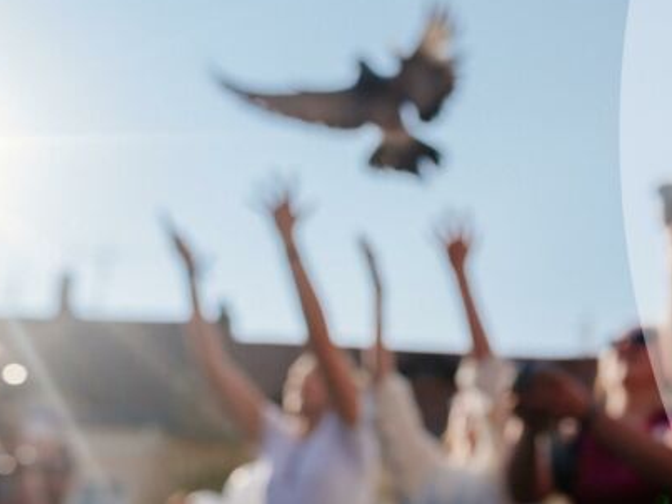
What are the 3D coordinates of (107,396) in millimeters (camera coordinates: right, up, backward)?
(-5164, -3300, -25025)

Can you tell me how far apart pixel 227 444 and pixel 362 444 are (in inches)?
840

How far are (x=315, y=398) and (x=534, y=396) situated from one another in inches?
36.8

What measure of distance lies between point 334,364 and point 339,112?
4.45 ft

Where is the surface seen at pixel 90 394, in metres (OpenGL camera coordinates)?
(-5.54, -3.26, -25.06)

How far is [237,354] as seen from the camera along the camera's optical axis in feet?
84.4

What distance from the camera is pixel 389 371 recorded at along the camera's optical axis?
3851 millimetres

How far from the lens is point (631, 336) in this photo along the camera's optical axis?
10.6 ft

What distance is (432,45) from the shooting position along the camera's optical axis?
4519 millimetres

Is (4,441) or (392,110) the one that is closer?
(4,441)

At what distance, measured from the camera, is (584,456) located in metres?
2.95

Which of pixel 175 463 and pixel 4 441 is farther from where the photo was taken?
pixel 175 463

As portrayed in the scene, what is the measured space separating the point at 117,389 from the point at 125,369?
77cm

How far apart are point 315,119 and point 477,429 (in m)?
1.38

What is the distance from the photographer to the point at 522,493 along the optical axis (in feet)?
11.1

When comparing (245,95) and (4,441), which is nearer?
(4,441)

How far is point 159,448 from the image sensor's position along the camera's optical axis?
23715mm

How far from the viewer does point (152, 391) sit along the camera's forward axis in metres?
25.3

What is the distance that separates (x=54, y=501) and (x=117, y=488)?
17981 mm

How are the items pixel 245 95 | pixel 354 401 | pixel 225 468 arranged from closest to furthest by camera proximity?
pixel 354 401, pixel 245 95, pixel 225 468

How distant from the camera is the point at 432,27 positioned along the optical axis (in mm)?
4584

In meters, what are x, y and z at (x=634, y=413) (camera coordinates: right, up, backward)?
(0.92, -0.49, -3.22)

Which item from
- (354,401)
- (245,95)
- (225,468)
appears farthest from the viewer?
(225,468)
